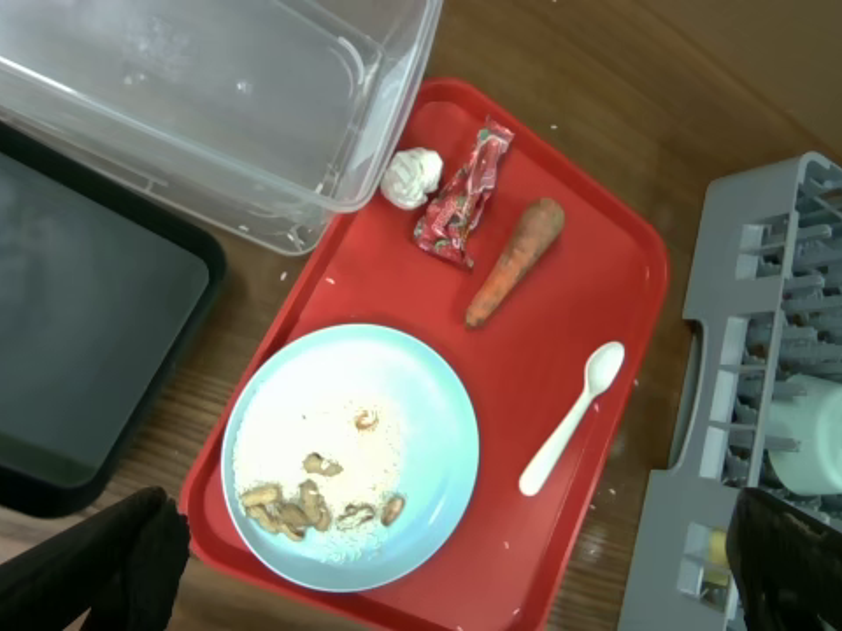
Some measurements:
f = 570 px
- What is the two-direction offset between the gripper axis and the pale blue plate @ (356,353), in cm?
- Left: 7.3 centimeters / down: 13.4 centimeters.
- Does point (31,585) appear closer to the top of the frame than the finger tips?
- No.
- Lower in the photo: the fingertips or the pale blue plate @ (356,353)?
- The fingertips.
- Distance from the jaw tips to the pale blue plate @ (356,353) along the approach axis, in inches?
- 11.4 inches.
